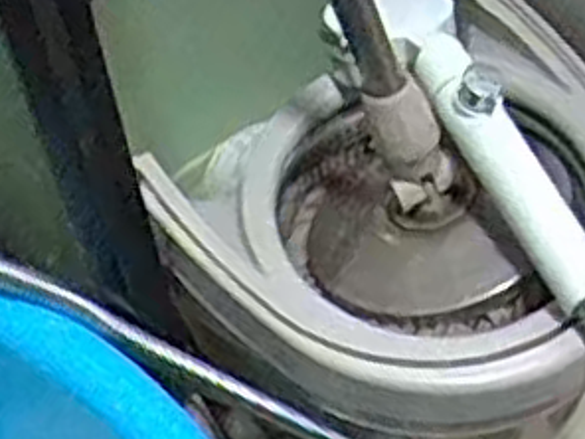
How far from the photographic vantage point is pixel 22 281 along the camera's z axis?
0.55 m

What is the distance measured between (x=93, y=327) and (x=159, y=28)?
424 millimetres

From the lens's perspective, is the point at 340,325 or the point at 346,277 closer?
the point at 340,325

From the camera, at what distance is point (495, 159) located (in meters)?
0.67

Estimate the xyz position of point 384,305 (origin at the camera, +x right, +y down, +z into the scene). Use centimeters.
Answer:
(5.5, 5.1, 71.3)

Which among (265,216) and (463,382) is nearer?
(463,382)

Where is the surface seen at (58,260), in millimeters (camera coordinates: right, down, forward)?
(-154, 27, 805)

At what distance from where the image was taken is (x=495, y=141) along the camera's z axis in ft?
2.19

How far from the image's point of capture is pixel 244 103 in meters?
0.97

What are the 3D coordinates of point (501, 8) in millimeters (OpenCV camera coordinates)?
(139, -141, 797)

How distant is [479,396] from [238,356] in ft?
0.47

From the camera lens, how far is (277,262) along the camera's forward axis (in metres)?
0.69

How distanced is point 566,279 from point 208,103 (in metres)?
0.42

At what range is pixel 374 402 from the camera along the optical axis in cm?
66.4

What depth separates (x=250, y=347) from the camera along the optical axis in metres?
0.69

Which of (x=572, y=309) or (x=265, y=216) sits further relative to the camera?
(x=265, y=216)

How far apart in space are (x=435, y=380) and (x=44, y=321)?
0.699ft

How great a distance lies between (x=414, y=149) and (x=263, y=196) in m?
0.10

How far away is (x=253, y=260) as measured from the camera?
27.31 inches

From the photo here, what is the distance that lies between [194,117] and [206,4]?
118mm

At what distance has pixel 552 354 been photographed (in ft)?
2.12
